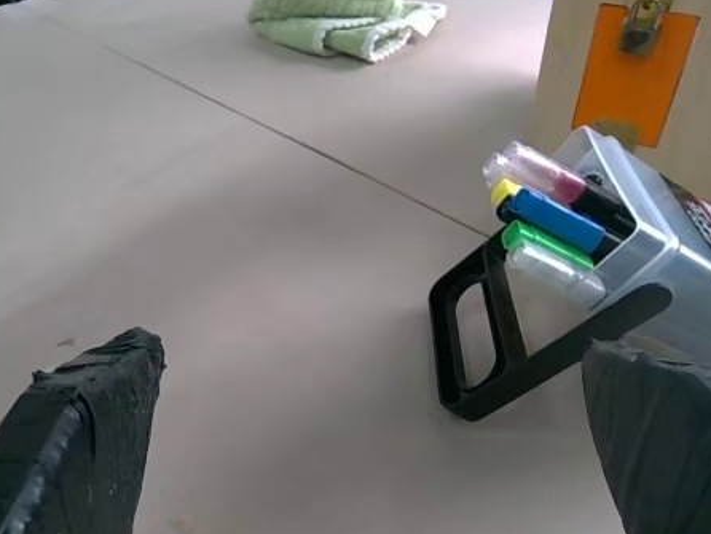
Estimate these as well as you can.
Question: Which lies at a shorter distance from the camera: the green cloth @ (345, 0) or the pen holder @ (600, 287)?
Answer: The pen holder

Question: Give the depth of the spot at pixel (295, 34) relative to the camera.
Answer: 54.0 centimeters

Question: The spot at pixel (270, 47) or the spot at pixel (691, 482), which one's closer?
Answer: The spot at pixel (691, 482)

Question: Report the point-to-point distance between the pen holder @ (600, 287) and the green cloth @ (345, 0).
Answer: 39.7 centimeters

